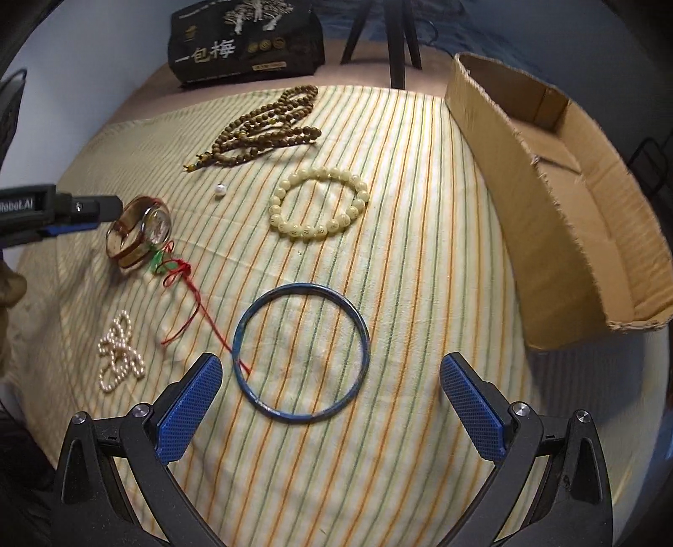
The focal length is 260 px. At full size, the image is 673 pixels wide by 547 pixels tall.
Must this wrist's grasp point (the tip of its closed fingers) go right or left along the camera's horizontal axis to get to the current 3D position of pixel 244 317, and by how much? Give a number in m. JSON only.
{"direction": "left", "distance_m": 0.047}

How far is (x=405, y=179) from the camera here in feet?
0.534

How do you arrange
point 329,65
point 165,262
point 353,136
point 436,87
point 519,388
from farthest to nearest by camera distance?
point 329,65, point 436,87, point 353,136, point 165,262, point 519,388

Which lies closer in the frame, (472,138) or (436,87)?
(472,138)

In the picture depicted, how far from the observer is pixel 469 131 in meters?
0.159

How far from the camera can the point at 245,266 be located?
14.5 centimetres

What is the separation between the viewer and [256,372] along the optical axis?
122 mm

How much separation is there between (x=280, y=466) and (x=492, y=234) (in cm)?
18.2

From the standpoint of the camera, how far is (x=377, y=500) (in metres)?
0.091

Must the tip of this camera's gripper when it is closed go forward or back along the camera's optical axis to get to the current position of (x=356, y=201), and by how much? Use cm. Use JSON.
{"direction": "forward", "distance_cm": 2.2}

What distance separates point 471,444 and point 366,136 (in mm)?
221

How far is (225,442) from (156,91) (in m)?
0.567

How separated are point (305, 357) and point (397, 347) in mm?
46

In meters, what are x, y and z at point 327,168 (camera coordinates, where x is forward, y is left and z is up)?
(0.163, 0.002, 0.075)

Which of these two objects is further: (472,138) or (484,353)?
(472,138)

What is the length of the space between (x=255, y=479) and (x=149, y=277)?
14.4 centimetres

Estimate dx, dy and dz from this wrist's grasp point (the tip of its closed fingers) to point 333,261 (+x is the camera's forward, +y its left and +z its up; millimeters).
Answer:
(13, 0, 46)

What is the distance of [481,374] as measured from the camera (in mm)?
112

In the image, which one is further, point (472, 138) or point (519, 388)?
point (472, 138)

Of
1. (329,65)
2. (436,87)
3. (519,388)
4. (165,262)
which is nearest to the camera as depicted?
(519,388)

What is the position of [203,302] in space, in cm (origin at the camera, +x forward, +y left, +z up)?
(13.8, 7.4, -1.3)

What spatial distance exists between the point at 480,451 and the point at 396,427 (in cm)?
5.0

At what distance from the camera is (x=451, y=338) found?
12.1cm

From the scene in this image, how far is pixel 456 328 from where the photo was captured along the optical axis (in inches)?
4.83

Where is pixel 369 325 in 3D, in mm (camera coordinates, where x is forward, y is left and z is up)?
(127, -19, -23)

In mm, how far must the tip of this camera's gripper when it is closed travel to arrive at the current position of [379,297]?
36

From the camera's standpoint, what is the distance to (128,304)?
14.2 cm
